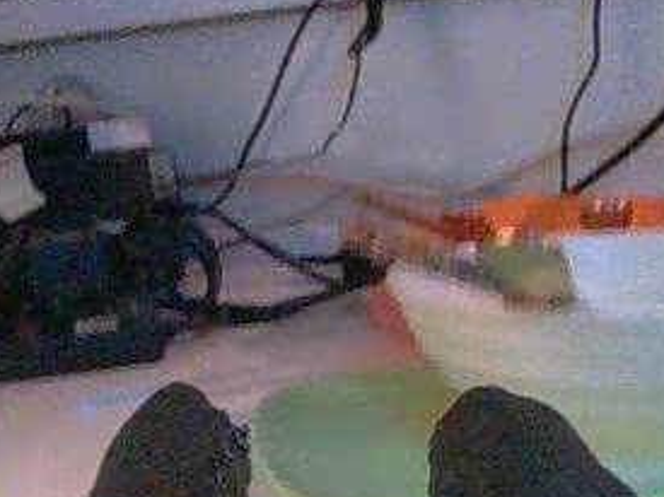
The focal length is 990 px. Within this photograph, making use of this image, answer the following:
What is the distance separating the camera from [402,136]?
0.74m

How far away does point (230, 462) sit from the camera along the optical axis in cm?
9.4

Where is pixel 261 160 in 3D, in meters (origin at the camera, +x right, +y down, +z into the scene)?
(-0.055, -0.067, 0.777)

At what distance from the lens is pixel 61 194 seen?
693 millimetres

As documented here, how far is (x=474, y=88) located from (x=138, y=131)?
24.7 centimetres

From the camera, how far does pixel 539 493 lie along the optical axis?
0.08m

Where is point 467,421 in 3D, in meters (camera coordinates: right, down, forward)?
(0.014, 0.017, 0.098)

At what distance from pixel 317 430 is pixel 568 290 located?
0.12m

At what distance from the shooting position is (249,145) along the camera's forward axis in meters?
0.78

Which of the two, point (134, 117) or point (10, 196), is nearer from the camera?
point (10, 196)

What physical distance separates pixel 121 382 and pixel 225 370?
0.06 meters

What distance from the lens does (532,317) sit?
0.879 feet

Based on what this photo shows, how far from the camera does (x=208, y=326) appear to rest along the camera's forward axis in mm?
591

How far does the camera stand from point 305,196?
2.516ft

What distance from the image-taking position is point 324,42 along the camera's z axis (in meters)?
0.75

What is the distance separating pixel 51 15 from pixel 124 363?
0.40 meters

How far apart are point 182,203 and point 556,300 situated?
53.9 centimetres

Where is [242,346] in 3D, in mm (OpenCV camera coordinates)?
(-51, 57, 555)
